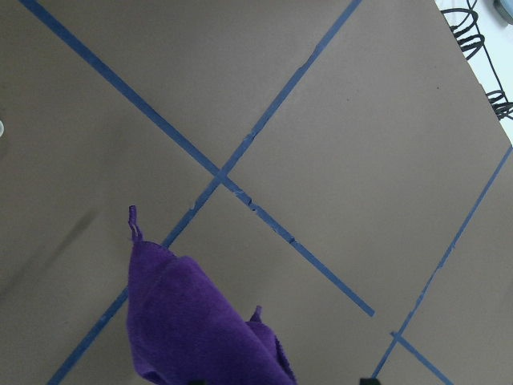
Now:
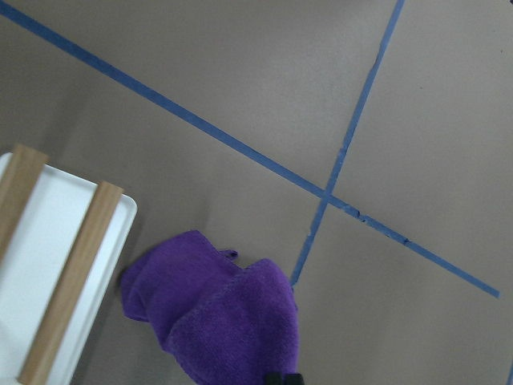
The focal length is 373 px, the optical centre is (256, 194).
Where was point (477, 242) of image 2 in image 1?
[363, 260]
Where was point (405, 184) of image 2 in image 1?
[306, 187]
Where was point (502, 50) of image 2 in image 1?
[437, 89]
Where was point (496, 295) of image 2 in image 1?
[371, 314]
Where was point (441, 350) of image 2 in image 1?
[301, 351]
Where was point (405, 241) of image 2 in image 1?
[292, 240]
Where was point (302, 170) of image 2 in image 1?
[202, 144]
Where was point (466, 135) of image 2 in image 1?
[380, 157]
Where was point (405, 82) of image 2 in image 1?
[331, 90]
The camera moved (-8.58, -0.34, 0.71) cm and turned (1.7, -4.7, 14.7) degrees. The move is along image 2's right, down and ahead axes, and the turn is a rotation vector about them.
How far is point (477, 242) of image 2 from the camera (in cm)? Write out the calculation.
In image 1: (363, 260)
Lens distortion: small
With the camera's turn undone = (363, 260) rotated by (-1.7, 4.7, -14.7) degrees = (413, 239)
Parallax in x = 413 - 477 = -64 px
Pixels from centre = 413 - 256 = 157 px
Depth = (focal length * move right - pixels from centre * move ahead) / parallax = (373 * (-8.58) - 157 * 0.71) / (-64) = (-3200.34 - 111.47) / (-64) = -3311.81 / (-64) = 51.7 cm
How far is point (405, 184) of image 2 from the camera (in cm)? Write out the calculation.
In image 1: (306, 187)
Lens distortion: small
With the camera's turn undone = (306, 187) rotated by (-1.7, 4.7, -14.7) degrees = (335, 181)
Parallax in x = 335 - 405 = -70 px
Pixels from centre = 335 - 256 = 79 px
Depth = (focal length * move right - pixels from centre * move ahead) / parallax = (373 * (-8.58) - 79 * 0.71) / (-70) = (-3200.34 - 56.09) / (-70) = -3256.43 / (-70) = 46.5 cm
